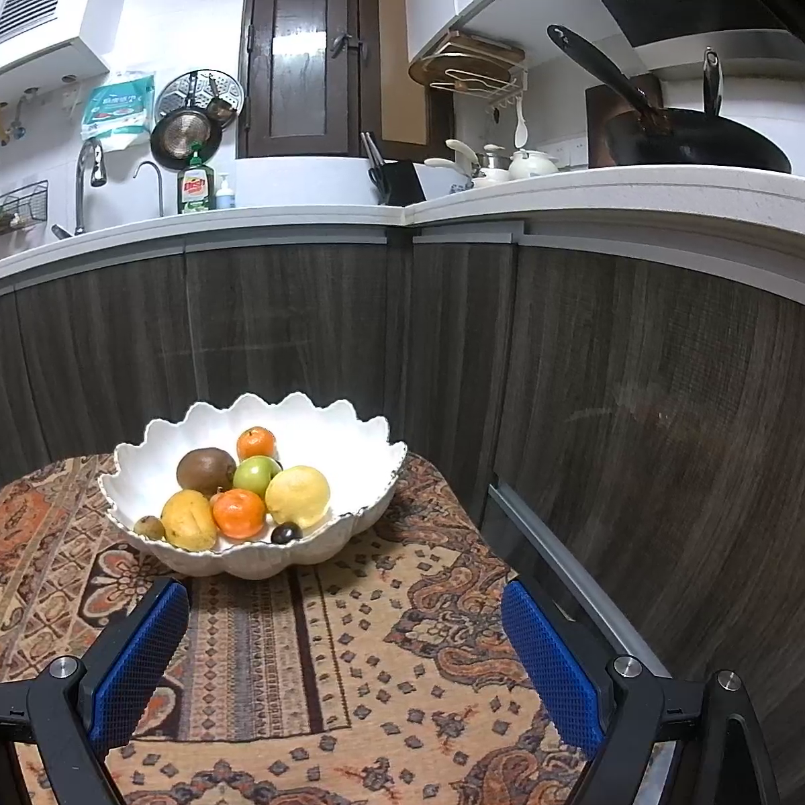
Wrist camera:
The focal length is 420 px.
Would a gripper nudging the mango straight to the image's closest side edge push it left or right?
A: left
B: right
A
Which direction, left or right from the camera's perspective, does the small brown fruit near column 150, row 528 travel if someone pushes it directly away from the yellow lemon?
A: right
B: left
B
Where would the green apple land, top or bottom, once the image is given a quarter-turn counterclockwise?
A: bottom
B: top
A
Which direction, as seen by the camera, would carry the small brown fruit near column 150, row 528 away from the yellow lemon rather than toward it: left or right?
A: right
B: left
B
